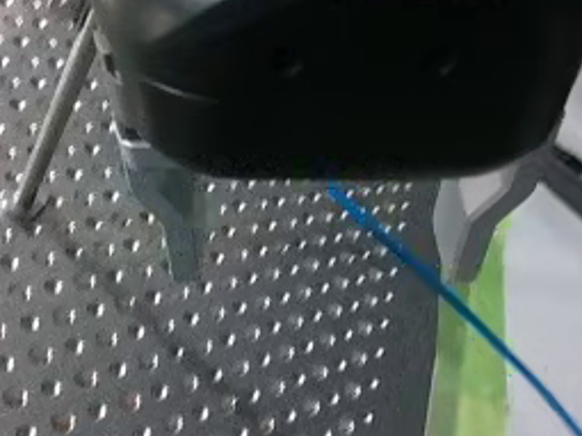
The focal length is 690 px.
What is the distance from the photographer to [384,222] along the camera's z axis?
0.432 m

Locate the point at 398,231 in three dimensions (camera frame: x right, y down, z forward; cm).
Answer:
(6.7, 0.9, 43.4)

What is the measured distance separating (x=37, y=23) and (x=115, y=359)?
0.197m

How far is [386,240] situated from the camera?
1.381 ft

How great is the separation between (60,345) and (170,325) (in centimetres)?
5.1

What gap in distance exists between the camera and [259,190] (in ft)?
1.281

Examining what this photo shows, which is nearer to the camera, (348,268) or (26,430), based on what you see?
(26,430)

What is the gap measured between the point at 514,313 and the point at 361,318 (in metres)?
0.129

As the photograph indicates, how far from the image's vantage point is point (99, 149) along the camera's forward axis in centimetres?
34.8

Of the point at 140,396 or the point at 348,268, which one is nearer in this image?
the point at 140,396

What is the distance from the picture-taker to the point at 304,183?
41.4 centimetres

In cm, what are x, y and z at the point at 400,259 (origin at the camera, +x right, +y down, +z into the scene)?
(6.6, 2.5, 42.1)

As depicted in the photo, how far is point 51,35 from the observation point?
0.374m

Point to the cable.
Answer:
[423,275]

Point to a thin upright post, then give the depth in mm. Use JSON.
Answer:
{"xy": [55, 117], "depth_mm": 265}

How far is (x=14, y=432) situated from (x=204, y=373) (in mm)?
84

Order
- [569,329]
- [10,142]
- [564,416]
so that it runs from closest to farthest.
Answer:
[10,142] < [564,416] < [569,329]

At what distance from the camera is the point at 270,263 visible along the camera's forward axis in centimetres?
36.4

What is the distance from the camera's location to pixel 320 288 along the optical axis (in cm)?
37.3
